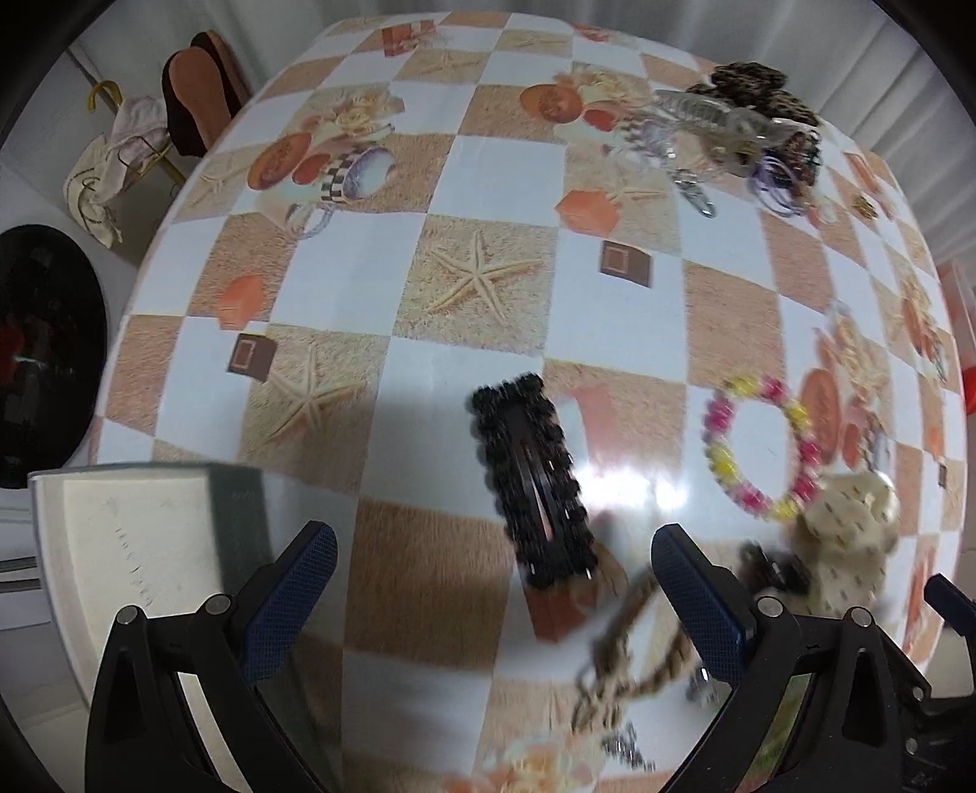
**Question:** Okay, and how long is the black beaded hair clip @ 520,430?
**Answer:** About 3.1 inches, I think.

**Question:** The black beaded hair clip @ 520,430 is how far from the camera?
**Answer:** Close to 5.4 inches.

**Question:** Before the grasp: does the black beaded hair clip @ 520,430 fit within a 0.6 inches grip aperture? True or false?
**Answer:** False.

